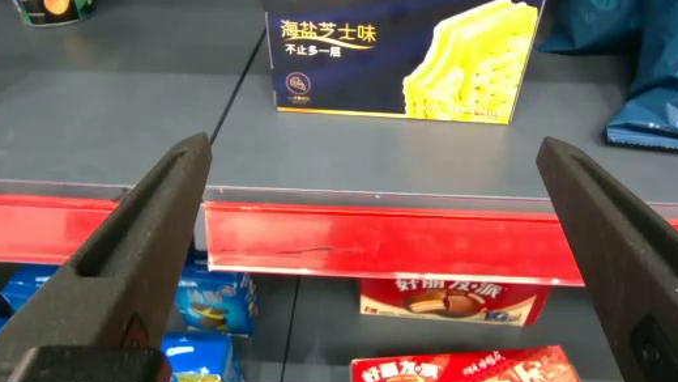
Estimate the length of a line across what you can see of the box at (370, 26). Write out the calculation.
Actual size: about 18.1 cm
Opposite edges: (267, 21), (533, 36)
Apparent size = sqrt((533 - 267)^2 + (36 - 21)^2) = 266 px
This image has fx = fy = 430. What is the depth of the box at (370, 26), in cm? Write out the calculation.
Distance = focal length * actual size / apparent size = 430 * 18.1 / 266 = 29.3 cm
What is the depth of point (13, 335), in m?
0.062
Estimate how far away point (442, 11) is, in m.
0.278
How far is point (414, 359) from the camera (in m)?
0.499
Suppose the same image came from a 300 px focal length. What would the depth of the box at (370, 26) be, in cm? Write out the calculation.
Distance = focal length * actual size / apparent size = 300 * 18.1 / 266 = 20.4 cm
